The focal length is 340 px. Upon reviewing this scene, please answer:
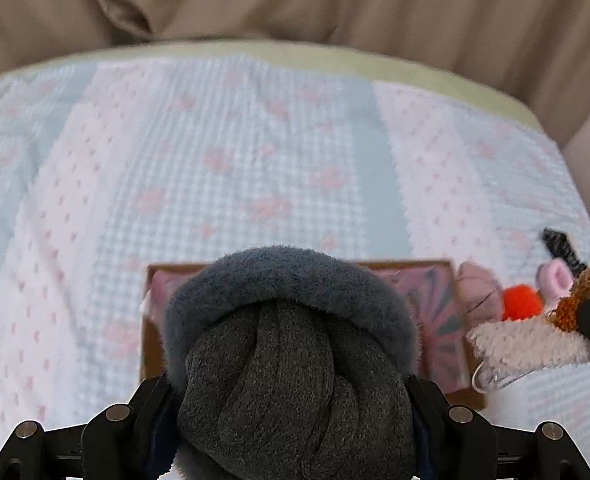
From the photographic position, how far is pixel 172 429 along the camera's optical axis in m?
0.07

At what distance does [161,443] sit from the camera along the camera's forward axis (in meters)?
0.07

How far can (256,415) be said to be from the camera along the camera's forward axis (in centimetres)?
6.9

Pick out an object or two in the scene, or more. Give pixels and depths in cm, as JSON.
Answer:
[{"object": "shallow cardboard box", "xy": [449, 344], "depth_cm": 33.1}]

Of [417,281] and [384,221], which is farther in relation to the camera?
[384,221]

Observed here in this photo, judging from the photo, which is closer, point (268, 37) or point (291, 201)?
point (291, 201)

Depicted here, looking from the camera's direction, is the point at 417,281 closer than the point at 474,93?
Yes

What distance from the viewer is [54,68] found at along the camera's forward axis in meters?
0.62

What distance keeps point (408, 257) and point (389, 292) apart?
40.2 centimetres

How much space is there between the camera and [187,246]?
0.43m

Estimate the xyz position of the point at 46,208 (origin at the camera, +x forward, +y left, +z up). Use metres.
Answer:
(0.432, 0.400, 0.061)

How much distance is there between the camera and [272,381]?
0.07 metres

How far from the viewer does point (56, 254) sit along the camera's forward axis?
0.40 metres

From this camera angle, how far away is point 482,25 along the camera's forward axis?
2.071 ft

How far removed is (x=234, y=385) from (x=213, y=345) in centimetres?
1.2

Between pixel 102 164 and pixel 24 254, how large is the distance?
197 millimetres

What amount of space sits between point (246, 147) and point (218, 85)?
18.7 cm

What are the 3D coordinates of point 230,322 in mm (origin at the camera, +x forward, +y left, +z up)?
(84, 17, -21)
